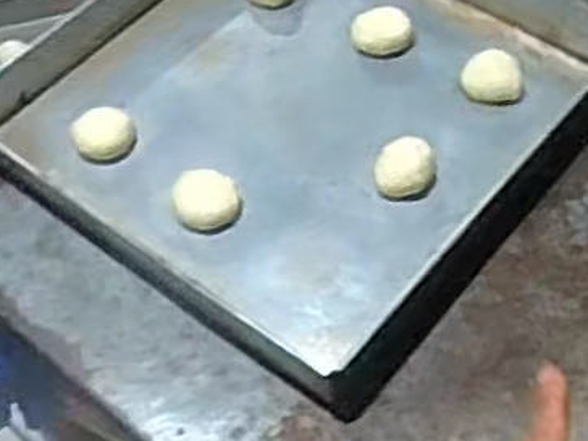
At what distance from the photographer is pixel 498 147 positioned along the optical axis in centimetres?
91.2

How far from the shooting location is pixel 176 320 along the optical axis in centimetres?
83.0

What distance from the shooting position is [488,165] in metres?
0.900

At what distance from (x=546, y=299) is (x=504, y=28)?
33.9 centimetres

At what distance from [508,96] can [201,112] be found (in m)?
0.295

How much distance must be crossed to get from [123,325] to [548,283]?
353 millimetres

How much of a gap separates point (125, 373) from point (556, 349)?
0.344 metres

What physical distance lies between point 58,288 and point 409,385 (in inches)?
12.19

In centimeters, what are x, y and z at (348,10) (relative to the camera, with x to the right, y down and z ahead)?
(5.7, -22.0, 104.0)

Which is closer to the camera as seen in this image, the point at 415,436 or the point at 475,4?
the point at 415,436

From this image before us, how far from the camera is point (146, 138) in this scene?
942 millimetres

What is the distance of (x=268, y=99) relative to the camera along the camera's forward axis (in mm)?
973

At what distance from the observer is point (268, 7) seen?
104.1 cm

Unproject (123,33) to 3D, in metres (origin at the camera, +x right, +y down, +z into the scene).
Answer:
(-0.173, -0.190, 1.016)

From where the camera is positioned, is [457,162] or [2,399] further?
[2,399]

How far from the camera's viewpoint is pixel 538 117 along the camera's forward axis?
0.925 meters

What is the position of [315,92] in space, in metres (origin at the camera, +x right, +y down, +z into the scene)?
(0.022, -0.126, 0.980)

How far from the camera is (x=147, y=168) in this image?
92.0cm

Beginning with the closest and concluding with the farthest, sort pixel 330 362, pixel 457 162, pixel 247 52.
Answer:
pixel 330 362, pixel 457 162, pixel 247 52

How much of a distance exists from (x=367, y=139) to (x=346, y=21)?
15.8 cm

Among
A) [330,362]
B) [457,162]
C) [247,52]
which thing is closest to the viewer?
[330,362]

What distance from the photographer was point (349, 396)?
0.740m
